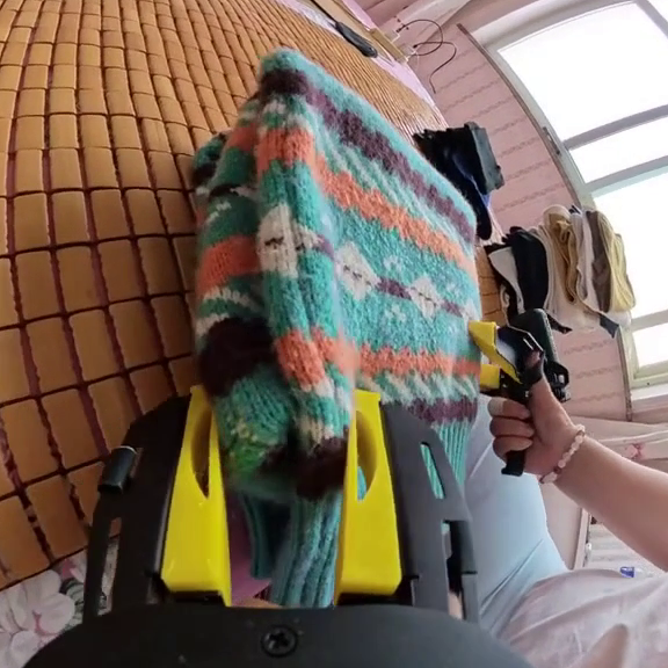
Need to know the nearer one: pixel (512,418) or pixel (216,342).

pixel (216,342)

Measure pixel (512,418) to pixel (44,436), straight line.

389 millimetres

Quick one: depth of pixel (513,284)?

729 millimetres

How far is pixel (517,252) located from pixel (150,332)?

823 millimetres

